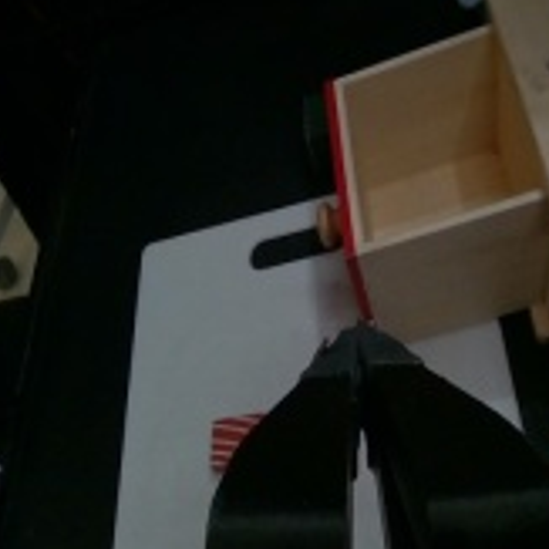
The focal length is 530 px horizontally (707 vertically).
### Which one is deeper in the image, the white sheet at (220, 399) or the surface at (510, 530)?
A. the white sheet at (220, 399) B. the surface at (510, 530)
A. the white sheet at (220, 399)

### Depth reading at the drawer at (439, 183)?
A. 196 mm B. 414 mm
B. 414 mm

### From this vantage point, how far off is the surface at (186, 227)?
A. 706 mm B. 339 mm C. 489 mm D. 235 mm
C. 489 mm

### Of the surface at (382, 217) and the surface at (284, 65), which has the smaller depth?
A. the surface at (382, 217) B. the surface at (284, 65)
A. the surface at (382, 217)

### depth of the surface at (129, 200)
A. 1123 mm B. 250 mm C. 530 mm
C. 530 mm

### camera to the surface at (58, 227) distance pls
A. 279 mm B. 544 mm C. 1060 mm D. 143 mm
B. 544 mm

